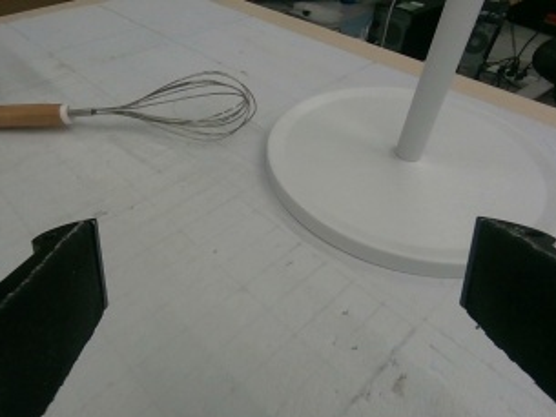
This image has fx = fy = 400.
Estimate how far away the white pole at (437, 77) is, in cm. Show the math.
True span ≈ 1.8 cm
Endpoints: (423, 72), (450, 83)
Apparent span = √((450 - 423)² + (83 - 72)²) = 29 px
Depth = focal length · true span / apparent span = 400 · 1.8 / 29 = 24.8 cm
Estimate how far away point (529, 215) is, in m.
0.238
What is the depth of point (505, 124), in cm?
31.8
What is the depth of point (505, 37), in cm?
214.0
